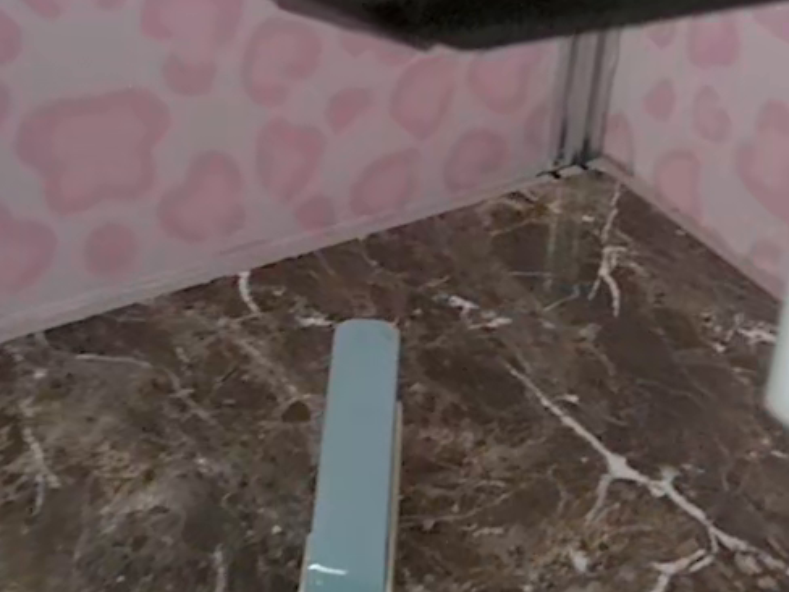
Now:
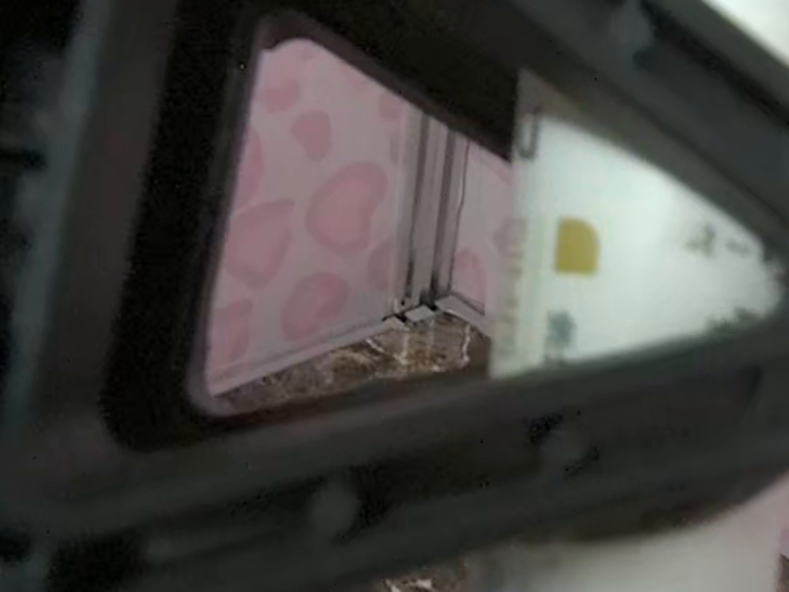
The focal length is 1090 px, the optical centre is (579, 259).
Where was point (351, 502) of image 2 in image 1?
moved
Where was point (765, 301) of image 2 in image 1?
moved
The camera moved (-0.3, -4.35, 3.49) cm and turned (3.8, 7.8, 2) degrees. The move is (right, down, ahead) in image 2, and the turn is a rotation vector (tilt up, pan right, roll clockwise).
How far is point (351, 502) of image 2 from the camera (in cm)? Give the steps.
Match in image 1: it moved, so can't triangulate
Estimated depth ≈ 6.4 cm
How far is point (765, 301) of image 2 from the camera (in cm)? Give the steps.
Match in image 1: it moved, so can't triangulate
Estimated depth ≈ 8.1 cm
